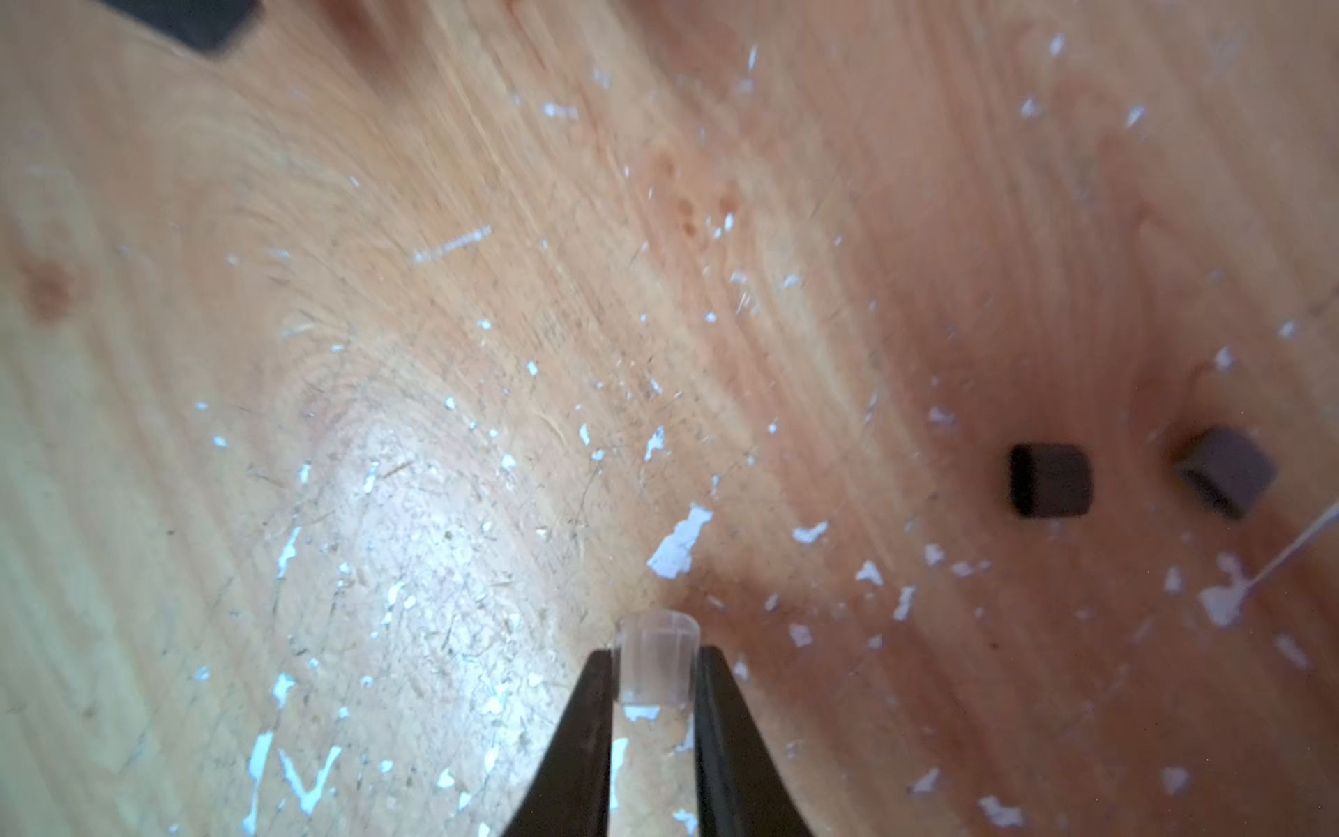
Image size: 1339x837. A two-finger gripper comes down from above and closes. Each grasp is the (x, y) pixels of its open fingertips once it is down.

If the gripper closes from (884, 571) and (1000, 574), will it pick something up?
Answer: No

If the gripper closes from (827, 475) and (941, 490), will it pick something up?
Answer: No

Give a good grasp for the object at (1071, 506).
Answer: [[969, 481], [1112, 478]]

